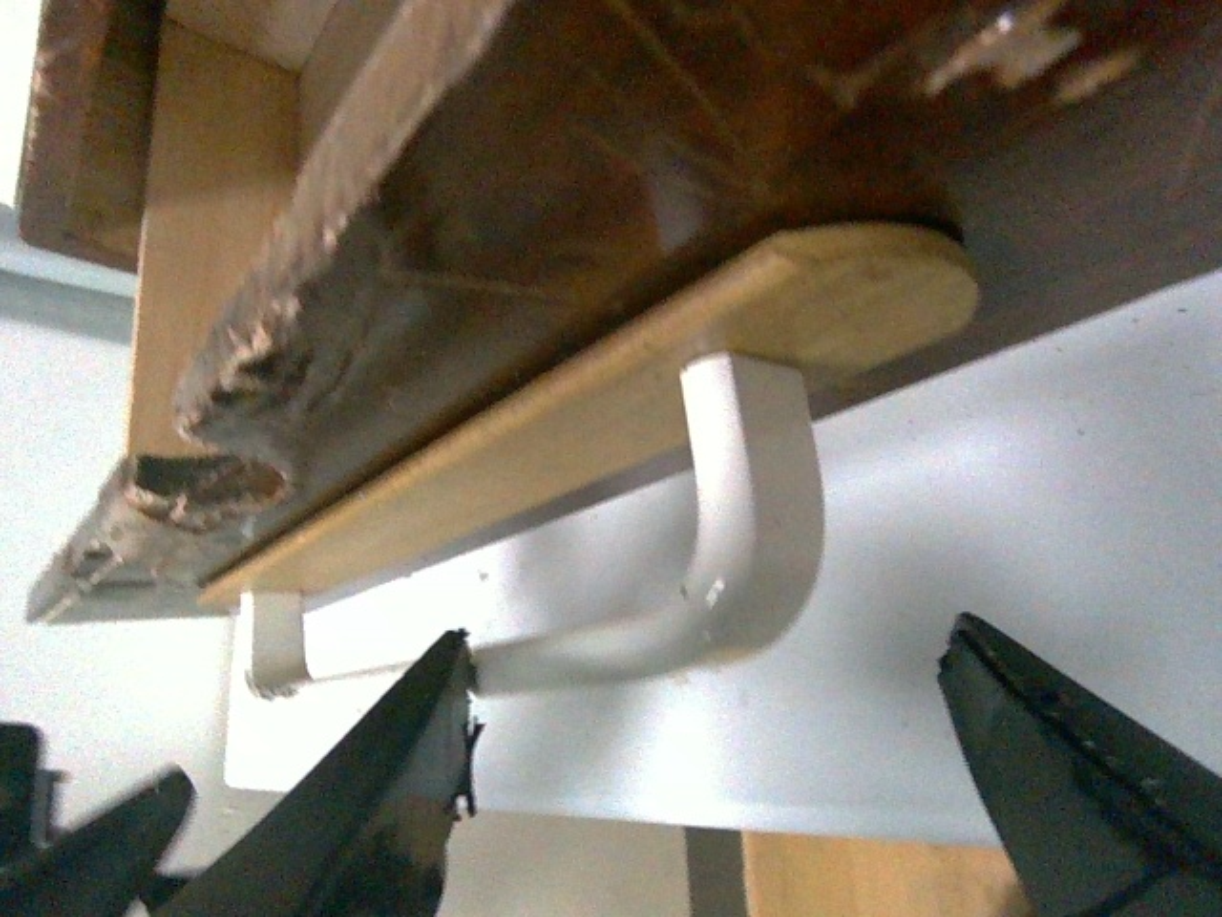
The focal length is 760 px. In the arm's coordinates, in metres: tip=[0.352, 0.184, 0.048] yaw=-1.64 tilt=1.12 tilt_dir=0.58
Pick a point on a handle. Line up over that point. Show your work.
Handle: at (753, 518)
Spot straight below the gripper: (671, 638)
Offset right in the image ≈ 0.028 m
Offset up in the image ≈ 0.009 m
Image right, in the arm's axes = (cos(yaw), sin(yaw)) = (cos(-1.64), sin(-1.64)) = (-0.069, -0.998)
Image up, in the arm's axes = (-sin(yaw), cos(yaw)) = (0.998, -0.069)
Move = offset right · image right + offset up · image up = 0.028 · (-0.069, -0.998) + 0.009 · (0.998, -0.069) = (0.007, -0.029) m
Goal = tip + move = (0.352, 0.184) + (0.007, -0.029) = (0.359, 0.155) m
Length of the move = √(0.007² + (-0.029)²) = 0.030 m
Lined up before the move (within 0.02 m)? 0.030 ≥ 0.02, so no
